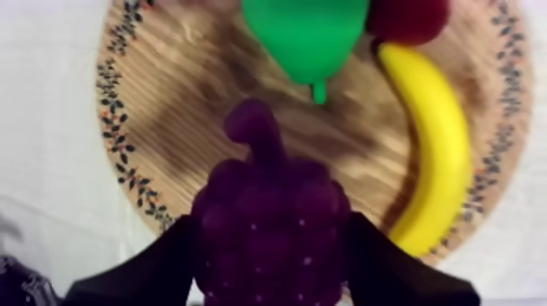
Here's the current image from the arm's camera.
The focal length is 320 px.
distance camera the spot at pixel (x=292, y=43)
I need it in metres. 0.144 metres
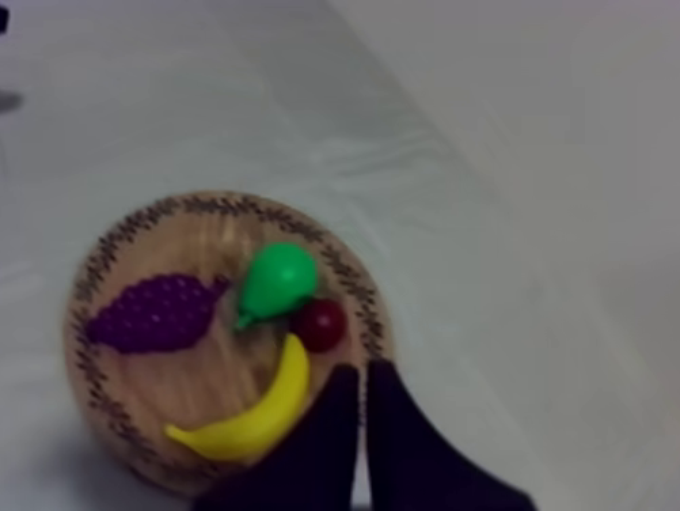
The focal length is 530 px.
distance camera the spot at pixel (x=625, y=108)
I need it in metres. 0.514 metres
